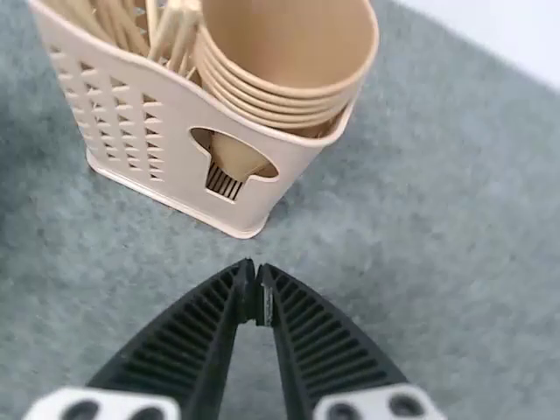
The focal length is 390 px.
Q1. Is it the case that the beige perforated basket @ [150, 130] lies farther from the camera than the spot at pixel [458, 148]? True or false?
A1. False

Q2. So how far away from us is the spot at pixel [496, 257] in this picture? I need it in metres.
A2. About 0.369 m.

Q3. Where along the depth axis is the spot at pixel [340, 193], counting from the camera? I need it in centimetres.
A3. It's about 34.4 cm away.

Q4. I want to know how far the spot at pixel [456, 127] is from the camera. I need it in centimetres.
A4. Depth: 41.6 cm.

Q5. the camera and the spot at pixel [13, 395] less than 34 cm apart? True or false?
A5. True

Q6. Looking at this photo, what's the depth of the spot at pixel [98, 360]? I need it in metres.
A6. Estimated at 0.250 m.

